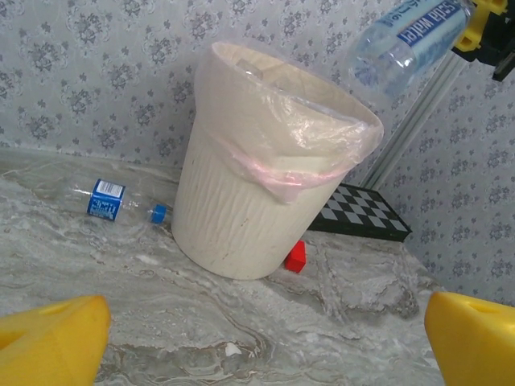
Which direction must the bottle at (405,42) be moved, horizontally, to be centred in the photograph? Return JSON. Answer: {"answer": "left"}
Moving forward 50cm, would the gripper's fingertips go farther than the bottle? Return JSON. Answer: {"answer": true}
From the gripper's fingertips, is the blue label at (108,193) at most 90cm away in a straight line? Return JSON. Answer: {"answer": true}
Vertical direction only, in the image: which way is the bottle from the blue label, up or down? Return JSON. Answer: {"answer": "up"}
